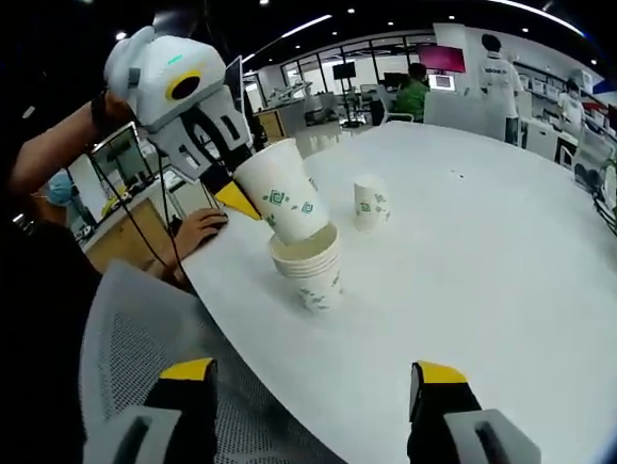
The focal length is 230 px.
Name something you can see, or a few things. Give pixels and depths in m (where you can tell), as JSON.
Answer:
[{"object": "single cup", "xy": [371, 204], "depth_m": 0.341}, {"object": "large white oval bench", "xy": [524, 270]}]

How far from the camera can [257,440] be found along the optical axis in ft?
0.497

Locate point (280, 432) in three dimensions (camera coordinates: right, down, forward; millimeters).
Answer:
(-32, 216, 169)

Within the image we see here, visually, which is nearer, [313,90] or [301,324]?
[301,324]

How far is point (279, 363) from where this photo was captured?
8.84 inches

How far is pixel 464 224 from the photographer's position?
332 millimetres

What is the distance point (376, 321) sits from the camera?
24.1 centimetres

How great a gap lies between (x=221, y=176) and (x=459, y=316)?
0.302 meters

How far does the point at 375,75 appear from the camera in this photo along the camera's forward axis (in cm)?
378.4

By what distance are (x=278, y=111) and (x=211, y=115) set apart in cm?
473.6

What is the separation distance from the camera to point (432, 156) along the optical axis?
1.963 ft

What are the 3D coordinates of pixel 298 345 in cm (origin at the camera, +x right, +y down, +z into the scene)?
(-1.2, 13.3, 24.0)

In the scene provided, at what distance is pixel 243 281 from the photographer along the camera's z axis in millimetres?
351

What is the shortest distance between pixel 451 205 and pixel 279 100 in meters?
5.174

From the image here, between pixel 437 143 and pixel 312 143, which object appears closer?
pixel 437 143

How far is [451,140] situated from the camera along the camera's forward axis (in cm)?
70.5

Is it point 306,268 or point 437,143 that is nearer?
point 306,268

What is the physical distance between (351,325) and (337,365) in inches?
2.05
